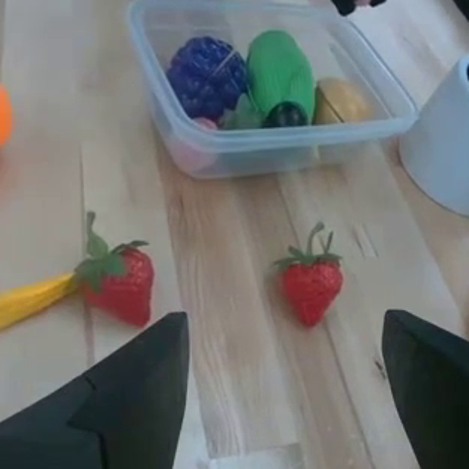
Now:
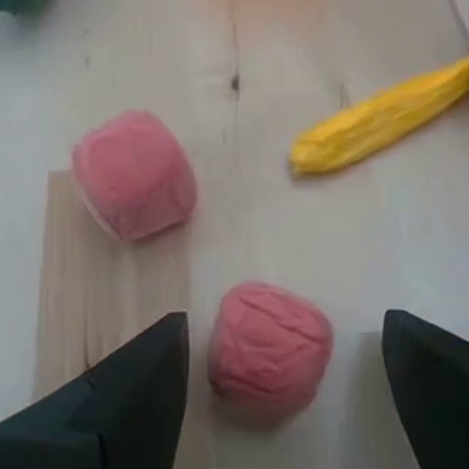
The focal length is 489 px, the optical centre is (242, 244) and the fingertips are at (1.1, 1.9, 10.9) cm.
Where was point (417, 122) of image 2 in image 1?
[27, 313]
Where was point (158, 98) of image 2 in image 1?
out of view
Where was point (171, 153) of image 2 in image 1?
out of view
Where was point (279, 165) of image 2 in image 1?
out of view
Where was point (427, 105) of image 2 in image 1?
[34, 303]
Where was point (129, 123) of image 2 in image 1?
out of view
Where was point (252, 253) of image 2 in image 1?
out of view
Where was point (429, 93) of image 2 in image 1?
[35, 296]
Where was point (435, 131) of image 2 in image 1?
[42, 317]
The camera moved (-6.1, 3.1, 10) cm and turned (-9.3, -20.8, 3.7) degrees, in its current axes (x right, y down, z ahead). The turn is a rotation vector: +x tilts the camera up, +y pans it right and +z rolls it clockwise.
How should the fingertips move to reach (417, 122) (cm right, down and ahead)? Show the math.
Same point in image 1: (27, 313)
Lens distortion: small
With the camera's turn undone = (27, 313) rotated by (9.3, 20.8, -3.7) degrees = (220, 237)
Parallax in x = 220 − 417 = -197 px
Pixels from centre = 220 − 242 = -22 px
Depth = (focal length × move right − pixels from centre × move ahead) / parallax = (489 × (-6.1) − (-22) × 10) / (-197) = (-2982.9 − (-220)) / (-197) = -2762.9 / (-197) = 14.0 cm
Right of the camera = (x − centre x) × depth / focal length = (417 − 242) × 14.0 / 489 = 5.0 cm
Down from the camera = (y − centre y) × depth / focal length = (122 − 244) × 14.0 / 489 = -3.5 cm
Offset = (right, down, depth) − fingertips = (5.0, -3.5, 14.0) − (1.1, 1.9, 10.9) = (3.9, -5.4, 3.1) cm
If I closed now, would that point be between the fingertips? no
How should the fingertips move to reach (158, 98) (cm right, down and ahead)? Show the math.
Same point in image 1: out of view, so can't triangulate
Depth ≈ 14.9 cm
Right of the camera = (x − centre x) × depth / focal length = (158 − 242) × 14.9 / 489 = -2.6 cm
Down from the camera = (y − centre y) × depth / focal length = (98 − 244) × 14.9 / 489 = -4.4 cm
Offset = (right, down, depth) − fingertips = (-2.6, -4.4, 14.9) − (1.1, 1.9, 10.9) = (-3.7, -6.3, 4.0) cm
If I closed now, would that point be between the fingertips? no
